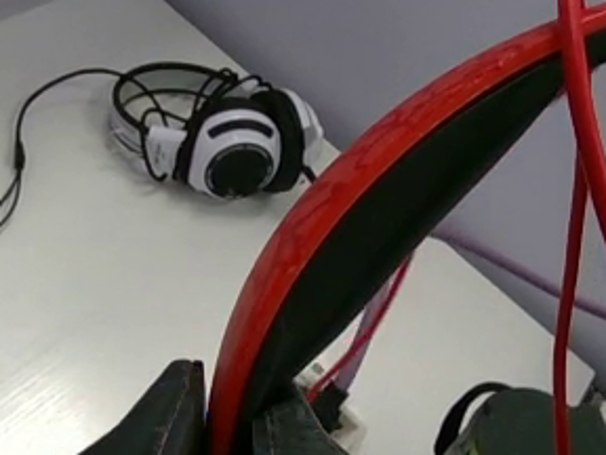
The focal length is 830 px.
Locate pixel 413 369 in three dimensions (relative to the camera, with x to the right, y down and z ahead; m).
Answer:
(0.104, 0.135, 0.776)

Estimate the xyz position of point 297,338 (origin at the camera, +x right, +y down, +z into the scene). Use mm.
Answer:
(-1, 16, 118)

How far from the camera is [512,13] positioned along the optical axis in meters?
0.778

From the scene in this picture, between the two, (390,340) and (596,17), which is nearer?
(596,17)

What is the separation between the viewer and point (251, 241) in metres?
0.792

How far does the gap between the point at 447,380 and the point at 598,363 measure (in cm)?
19.9

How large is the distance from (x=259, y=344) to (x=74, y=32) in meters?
0.826

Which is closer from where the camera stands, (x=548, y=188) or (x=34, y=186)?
(x=34, y=186)

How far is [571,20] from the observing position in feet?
0.369

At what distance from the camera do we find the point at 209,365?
687mm

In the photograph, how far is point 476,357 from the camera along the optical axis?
81.9cm

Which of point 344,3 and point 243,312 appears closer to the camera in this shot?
point 243,312

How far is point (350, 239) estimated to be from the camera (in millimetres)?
116

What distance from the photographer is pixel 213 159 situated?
746 mm

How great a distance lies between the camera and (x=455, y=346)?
81.8 cm

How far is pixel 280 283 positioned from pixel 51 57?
2.578ft

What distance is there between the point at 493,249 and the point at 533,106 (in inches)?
31.50

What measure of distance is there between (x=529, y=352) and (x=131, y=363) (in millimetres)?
421

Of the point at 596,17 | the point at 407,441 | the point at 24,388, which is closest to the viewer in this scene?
the point at 596,17

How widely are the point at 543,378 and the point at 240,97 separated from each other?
413 mm

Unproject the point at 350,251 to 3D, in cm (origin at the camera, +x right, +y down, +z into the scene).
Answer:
(0.7, 0.4, 11.6)

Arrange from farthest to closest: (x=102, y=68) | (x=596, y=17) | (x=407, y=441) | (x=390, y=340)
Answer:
1. (x=102, y=68)
2. (x=390, y=340)
3. (x=407, y=441)
4. (x=596, y=17)

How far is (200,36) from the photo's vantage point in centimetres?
95.4
